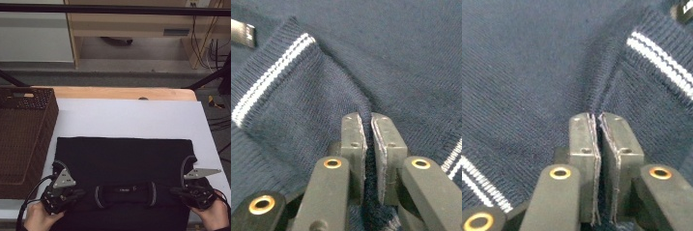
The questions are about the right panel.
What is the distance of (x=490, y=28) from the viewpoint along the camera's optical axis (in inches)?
6.67

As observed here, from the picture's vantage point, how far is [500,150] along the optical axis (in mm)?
126

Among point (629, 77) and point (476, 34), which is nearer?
point (629, 77)

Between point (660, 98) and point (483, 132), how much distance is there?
9.6 cm

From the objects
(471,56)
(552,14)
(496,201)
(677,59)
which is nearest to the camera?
(496,201)

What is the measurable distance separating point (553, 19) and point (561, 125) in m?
0.087

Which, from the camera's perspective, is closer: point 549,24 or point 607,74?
point 607,74

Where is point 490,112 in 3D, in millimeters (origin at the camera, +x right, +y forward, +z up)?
(-50, 140, 2)

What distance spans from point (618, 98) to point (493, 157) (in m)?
0.071

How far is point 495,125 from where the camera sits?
0.135m

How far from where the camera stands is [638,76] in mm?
133

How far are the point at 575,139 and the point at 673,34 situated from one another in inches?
3.20

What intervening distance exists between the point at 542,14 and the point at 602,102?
3.64 inches

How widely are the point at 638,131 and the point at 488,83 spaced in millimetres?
94

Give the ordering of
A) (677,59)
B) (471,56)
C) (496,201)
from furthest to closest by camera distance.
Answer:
(471,56) → (677,59) → (496,201)

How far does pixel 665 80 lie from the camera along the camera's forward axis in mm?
128

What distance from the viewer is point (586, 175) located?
83 millimetres

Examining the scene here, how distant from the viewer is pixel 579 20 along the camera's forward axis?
18.5 cm

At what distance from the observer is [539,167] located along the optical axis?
126 millimetres

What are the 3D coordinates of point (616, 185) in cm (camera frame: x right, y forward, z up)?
(1.3, 8.1, -2.3)

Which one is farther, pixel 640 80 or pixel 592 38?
pixel 592 38

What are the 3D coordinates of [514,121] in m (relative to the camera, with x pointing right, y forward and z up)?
(-0.036, 0.139, -0.003)

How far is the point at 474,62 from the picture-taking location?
158 mm
